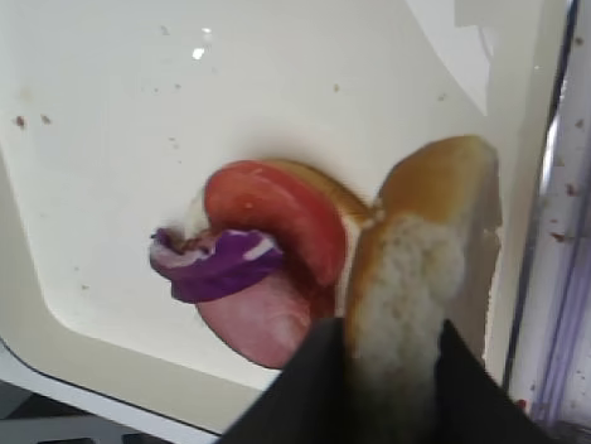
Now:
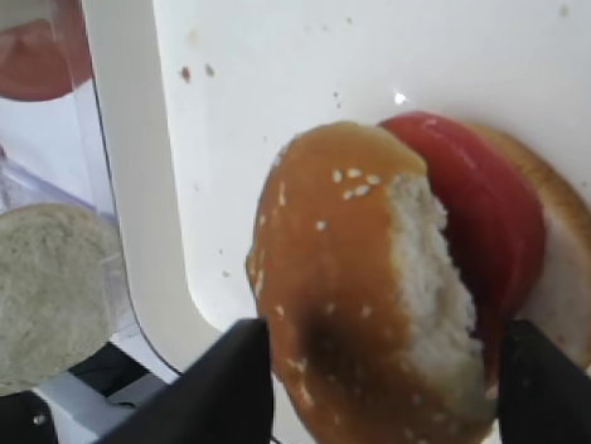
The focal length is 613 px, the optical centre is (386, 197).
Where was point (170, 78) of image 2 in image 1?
[4, 125]
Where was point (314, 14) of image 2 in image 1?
[145, 79]
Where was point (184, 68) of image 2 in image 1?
[18, 117]
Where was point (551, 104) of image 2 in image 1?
[338, 146]
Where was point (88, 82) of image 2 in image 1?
out of view
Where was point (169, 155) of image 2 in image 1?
[10, 192]
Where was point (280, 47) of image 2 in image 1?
[116, 102]
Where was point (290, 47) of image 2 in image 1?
[125, 103]
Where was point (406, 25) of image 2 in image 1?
[225, 91]
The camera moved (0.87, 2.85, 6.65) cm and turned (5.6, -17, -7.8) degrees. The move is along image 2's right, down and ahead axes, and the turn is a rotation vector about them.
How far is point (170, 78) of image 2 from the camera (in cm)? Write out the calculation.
Same point in image 1: (4, 125)
Lens distortion: small
Corrected for the turn = (4, 125) rotated by (-5.6, 17, 7.8) degrees = (232, 157)
Disparity in y = 157 - 78 = 79 px
Pixels from centre = 157 - 197 = -40 px
Depth = (focal length × move down - pixels from centre × move ahead) / disparity = (613 × 2.85 - (-40) × 6.65) / 79 = (1747.05 - (-266)) / 79 = 2013.05 / 79 = 25.5 cm
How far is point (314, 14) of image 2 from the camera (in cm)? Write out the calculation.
Same point in image 1: (145, 79)
Lens distortion: small
Corrected for the turn = (145, 79) rotated by (-5.6, 17, 7.8) degrees = (352, 129)
Disparity in y = 129 - 14 = 115 px
Pixels from centre = 129 - 197 = -68 px
Depth = (focal length × move down - pixels from centre × move ahead) / disparity = (613 × 2.85 - (-68) × 6.65) / 115 = (1747.05 - (-452.2)) / 115 = 2199.25 / 115 = 19.1 cm
